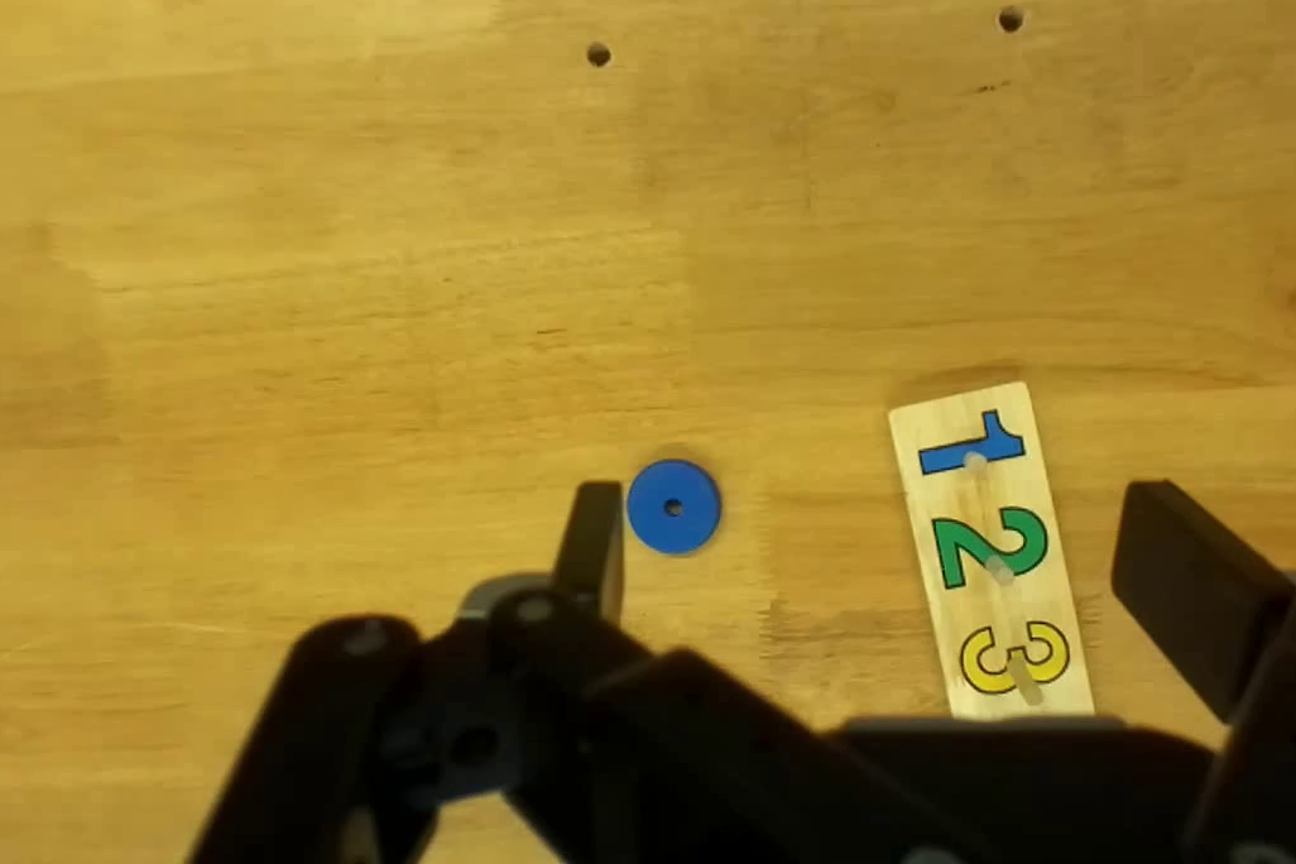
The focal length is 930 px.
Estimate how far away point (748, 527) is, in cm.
38.3
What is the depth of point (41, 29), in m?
0.404
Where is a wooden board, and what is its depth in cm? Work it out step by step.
Pixel: (980, 508)
Edges: (921, 575), (1060, 545)
Size in the image = sqrt((1060 - 921)**2 + (575 - 545)**2) = 142 px
Physical size ~ 5.5 cm
Distance = focal length * physical size / size in the image = 930 * 5.5 / 142 = 36.0 cm
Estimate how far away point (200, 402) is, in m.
0.408
